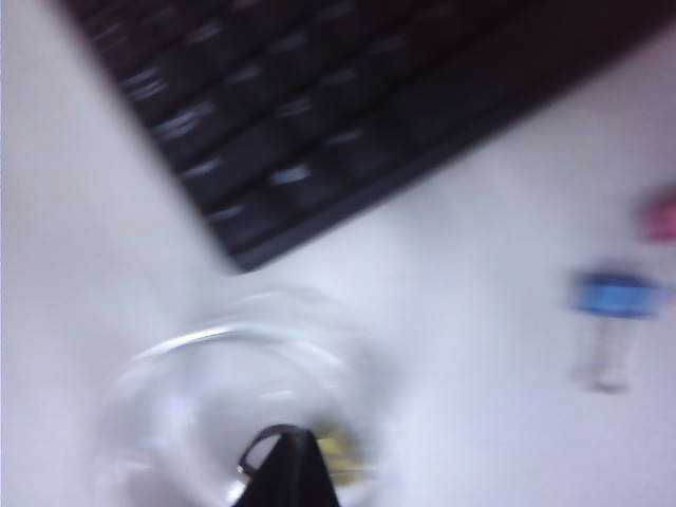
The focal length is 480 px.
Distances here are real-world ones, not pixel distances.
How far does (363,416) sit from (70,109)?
0.182 m

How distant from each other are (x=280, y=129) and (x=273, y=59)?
0.078 feet

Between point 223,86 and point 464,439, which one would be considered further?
point 464,439

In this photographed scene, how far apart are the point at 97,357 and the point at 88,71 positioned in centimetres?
12.4

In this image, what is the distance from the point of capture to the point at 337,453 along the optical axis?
21.1 cm

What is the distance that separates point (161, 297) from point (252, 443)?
0.076 metres

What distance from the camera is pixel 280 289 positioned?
20.6cm

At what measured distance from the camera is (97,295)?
0.699 ft

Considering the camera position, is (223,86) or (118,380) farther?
(118,380)

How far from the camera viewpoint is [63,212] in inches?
8.27

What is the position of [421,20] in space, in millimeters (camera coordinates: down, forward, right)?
(-80, 165, 26)

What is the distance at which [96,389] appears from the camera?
21.7 cm

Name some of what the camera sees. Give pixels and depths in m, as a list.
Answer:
- box (227, 349): 0.211 m

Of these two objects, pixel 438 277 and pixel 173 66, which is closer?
pixel 173 66

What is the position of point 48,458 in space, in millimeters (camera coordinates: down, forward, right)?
(95, 223, -139)

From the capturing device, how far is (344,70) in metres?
0.169

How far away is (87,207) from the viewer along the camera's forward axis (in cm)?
20.9

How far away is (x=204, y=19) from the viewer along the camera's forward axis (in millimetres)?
167
